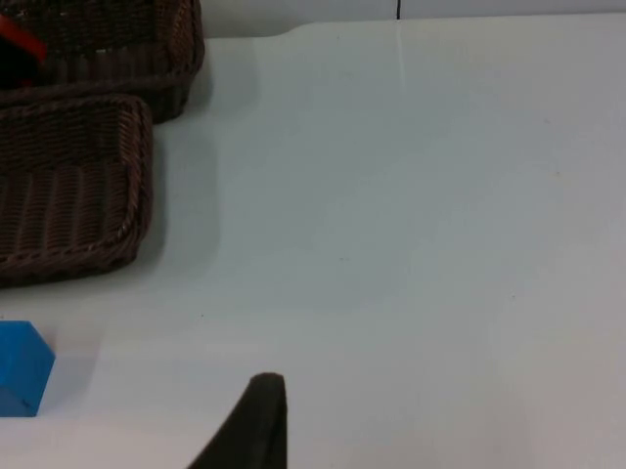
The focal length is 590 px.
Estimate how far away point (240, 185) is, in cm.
55.6
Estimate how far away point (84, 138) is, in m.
0.555
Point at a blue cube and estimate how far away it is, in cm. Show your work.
Location: (21, 366)
Edges: (27, 321), (27, 416)
Apparent size = 416 − 321 = 95 px
Real size ≈ 6.6 cm
Distance = focal length × real size / apparent size = 590 × 6.6 / 95 = 41.0 cm
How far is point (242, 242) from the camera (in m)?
0.509
